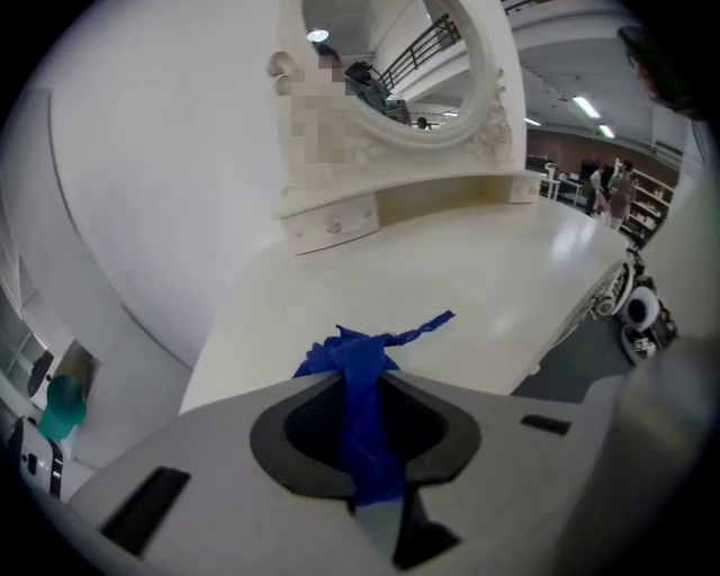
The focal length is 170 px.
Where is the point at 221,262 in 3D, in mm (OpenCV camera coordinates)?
(-396, -75, 402)

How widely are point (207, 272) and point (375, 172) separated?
54.5 cm

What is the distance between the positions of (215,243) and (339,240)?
1.166 ft

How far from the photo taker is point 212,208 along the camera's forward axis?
0.316 m

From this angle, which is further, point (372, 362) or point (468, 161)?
point (468, 161)

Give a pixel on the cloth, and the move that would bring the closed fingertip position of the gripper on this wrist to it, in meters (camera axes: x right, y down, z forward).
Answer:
(366, 372), offset (-0.004, -0.002, -0.012)

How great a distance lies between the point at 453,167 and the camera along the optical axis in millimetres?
348

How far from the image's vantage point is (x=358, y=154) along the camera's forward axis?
318 millimetres

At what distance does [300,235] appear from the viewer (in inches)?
11.59

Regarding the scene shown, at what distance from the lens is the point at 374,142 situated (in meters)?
0.308

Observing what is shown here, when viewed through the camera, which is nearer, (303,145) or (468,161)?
(303,145)

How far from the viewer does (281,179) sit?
0.316m

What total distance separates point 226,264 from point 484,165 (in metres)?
0.806

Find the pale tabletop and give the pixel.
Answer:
(473, 282)

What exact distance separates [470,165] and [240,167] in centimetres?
57.6

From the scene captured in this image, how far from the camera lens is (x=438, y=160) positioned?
34.9cm

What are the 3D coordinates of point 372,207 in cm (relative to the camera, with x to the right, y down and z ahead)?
(2.5, -15.5, 30.4)

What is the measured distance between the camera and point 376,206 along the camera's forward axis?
30.3cm
